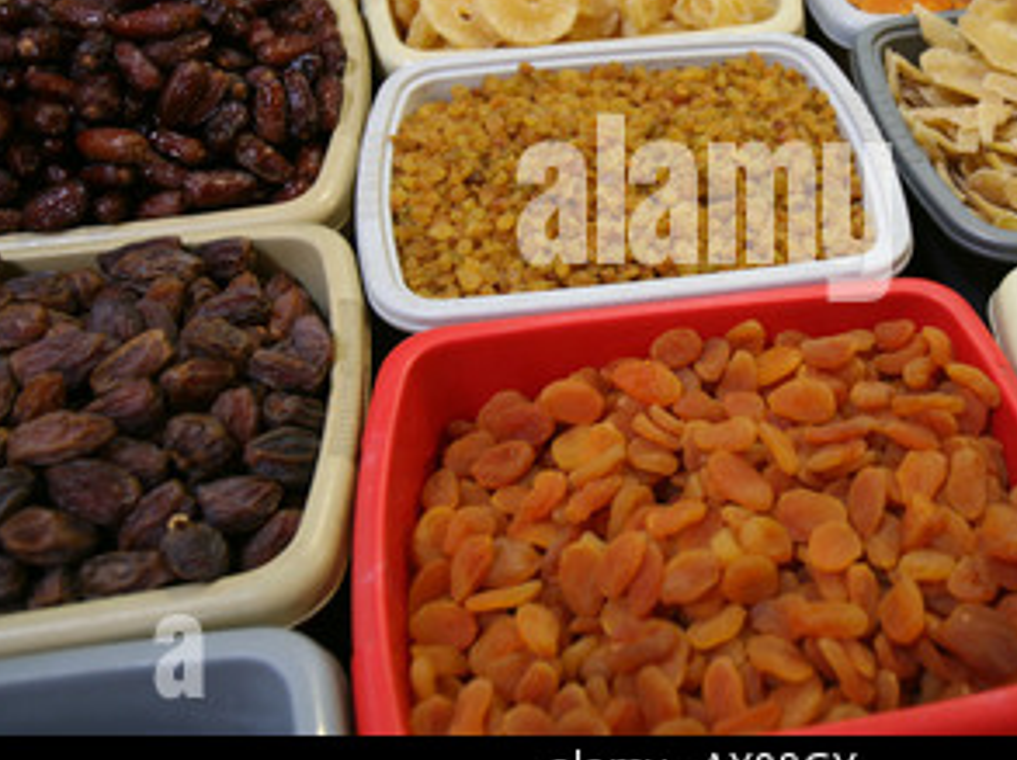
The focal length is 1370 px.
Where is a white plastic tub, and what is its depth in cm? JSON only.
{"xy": [560, 300], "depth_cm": 66.4}
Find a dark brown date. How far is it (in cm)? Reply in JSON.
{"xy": [60, 438], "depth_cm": 57.5}
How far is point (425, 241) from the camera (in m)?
0.701
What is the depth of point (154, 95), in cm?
72.0
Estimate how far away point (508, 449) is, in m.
0.615
